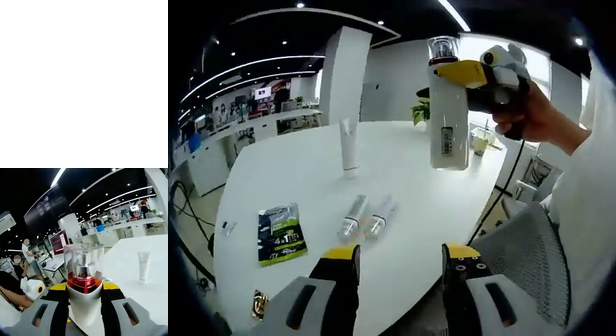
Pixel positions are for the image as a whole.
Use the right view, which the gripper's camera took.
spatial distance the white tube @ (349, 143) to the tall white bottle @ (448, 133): 312 mm.
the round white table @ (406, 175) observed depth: 486 mm.
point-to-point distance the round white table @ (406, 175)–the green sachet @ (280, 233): 398 mm.
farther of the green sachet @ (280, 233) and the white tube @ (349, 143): The white tube.
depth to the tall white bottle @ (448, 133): 125 mm.
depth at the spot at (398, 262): 219 mm.
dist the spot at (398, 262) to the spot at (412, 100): 2874 mm.
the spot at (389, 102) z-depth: 2892 mm.
